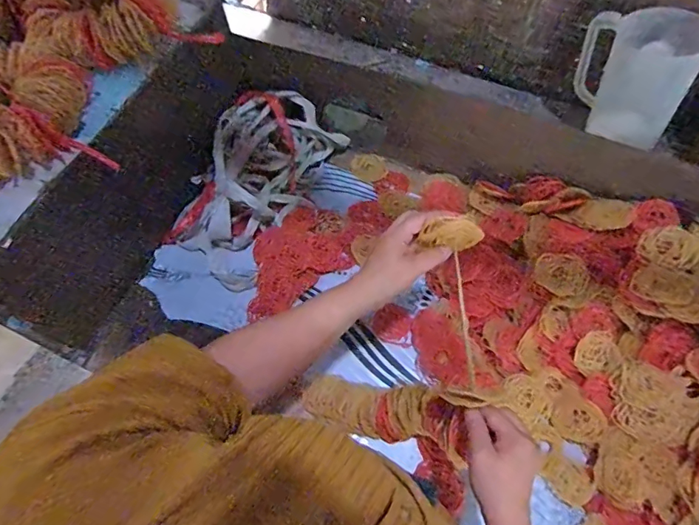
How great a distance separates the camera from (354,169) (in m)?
0.836

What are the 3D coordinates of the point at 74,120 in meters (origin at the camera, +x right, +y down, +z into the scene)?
(-0.341, -0.176, 0.568)

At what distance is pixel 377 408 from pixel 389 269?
9.01 inches

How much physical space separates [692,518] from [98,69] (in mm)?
914

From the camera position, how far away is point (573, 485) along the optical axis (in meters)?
0.571

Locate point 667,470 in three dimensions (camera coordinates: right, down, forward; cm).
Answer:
(37.9, 24.8, 54.5)

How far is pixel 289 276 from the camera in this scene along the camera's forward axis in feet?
2.358

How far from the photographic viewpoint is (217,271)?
0.745 metres

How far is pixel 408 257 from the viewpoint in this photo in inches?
18.93

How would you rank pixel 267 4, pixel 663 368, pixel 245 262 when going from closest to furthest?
1. pixel 663 368
2. pixel 245 262
3. pixel 267 4

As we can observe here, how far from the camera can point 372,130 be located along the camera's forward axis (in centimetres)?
82.4

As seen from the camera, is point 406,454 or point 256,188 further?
point 256,188

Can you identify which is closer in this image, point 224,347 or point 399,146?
point 224,347

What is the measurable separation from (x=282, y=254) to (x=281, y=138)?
0.691 feet

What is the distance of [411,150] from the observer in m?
0.822

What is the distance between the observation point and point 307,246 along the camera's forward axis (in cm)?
74.2

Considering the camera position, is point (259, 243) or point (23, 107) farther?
point (259, 243)

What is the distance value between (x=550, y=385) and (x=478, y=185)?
34.2 cm

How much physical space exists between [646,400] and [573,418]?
0.286ft

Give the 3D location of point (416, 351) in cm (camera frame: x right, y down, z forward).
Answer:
(9.8, 13.0, 66.7)

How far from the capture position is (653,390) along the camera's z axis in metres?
0.569

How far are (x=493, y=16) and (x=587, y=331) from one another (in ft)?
1.614

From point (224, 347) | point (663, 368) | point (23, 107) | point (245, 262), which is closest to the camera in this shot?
point (224, 347)
